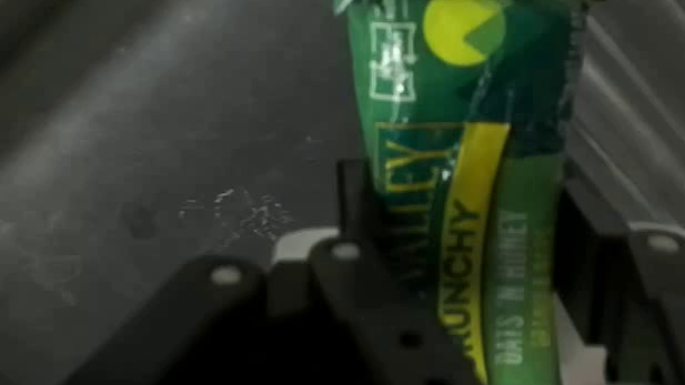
- Estimate depth: the basin at (91,121).
- about 0.426 m
- Distance of pixel (174,84) from the lens?
- about 0.414 m
- How far does the camera sit from pixel (382,376)?
- about 0.092 m
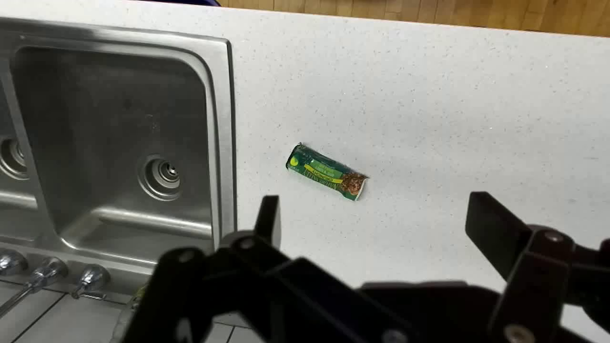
- Estimate depth: the sink at (223,143).
- about 0.583 m
- Distance of the counter at (429,119) from the lens?
- about 0.517 m
- How far does the camera sit from pixel (503,166)?
- about 0.527 m
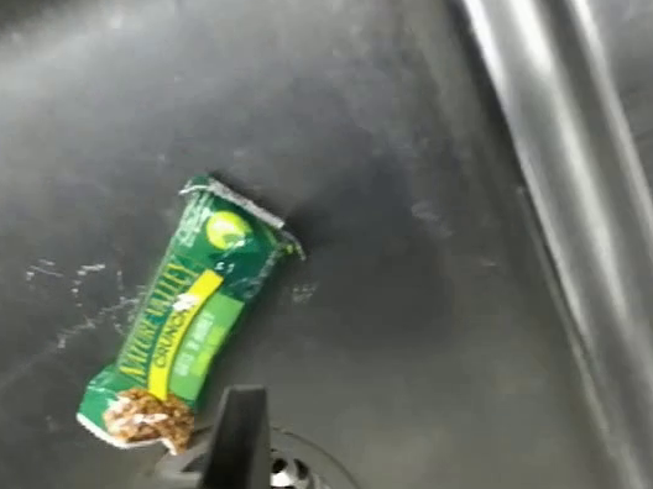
- Estimate depth: pixel (225,225).
- about 0.345 m
- Distance of pixel (93,154) from the lens?
- about 0.365 m
- How far does the camera sit from pixel (510,240)?
- about 0.353 m
